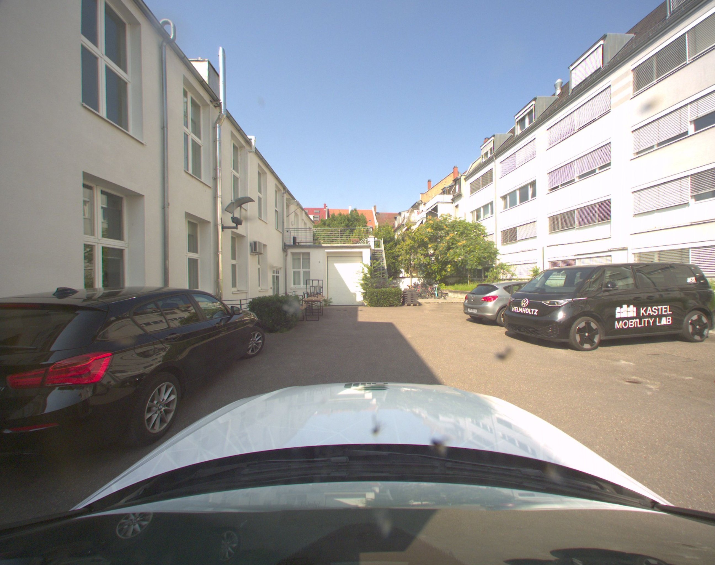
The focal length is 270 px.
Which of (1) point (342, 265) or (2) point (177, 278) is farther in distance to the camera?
(1) point (342, 265)

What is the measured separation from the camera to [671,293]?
6.03 m

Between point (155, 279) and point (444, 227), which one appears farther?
point (444, 227)

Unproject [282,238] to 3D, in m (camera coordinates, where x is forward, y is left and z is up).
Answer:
(17.45, 5.25, 2.71)

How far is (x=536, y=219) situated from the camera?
19892 millimetres

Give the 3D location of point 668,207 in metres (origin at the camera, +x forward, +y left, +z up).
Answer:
(12.25, -14.00, 3.30)

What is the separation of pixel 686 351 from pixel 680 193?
11061mm

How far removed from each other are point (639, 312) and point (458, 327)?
4.11 m

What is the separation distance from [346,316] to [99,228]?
7920mm

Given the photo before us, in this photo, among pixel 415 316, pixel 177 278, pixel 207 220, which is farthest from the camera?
pixel 415 316

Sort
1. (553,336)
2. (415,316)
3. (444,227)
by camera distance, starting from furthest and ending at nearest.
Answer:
(444,227) → (415,316) → (553,336)

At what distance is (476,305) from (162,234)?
951 cm

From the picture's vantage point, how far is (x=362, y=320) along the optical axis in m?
10.3

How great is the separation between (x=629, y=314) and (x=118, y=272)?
12.2 m

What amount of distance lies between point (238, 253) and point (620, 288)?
42.2 ft

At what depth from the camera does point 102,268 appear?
563 centimetres

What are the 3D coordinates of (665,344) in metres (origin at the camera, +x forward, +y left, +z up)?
(6.08, -6.88, -1.43)

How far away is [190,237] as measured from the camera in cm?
902

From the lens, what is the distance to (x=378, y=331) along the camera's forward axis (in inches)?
313

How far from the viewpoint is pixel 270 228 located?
15.2 m

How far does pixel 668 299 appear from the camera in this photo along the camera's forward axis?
19.4 ft

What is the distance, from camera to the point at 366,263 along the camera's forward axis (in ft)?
58.8

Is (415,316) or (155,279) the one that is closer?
(155,279)
